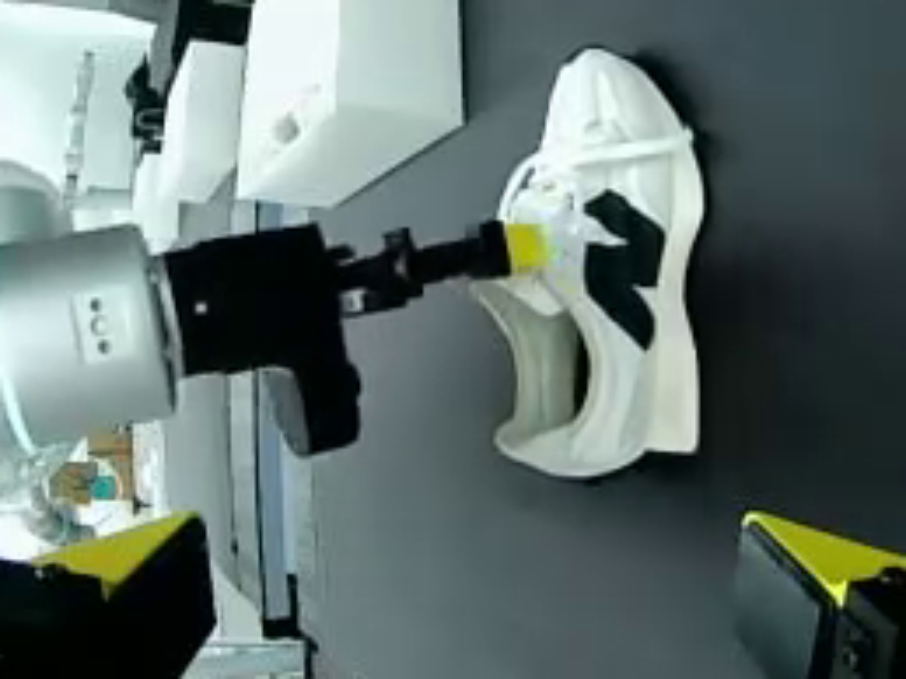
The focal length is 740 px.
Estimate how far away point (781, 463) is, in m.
0.39
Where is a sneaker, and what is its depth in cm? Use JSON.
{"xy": [599, 334], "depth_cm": 42.5}
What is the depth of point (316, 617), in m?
1.04
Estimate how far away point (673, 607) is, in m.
0.45
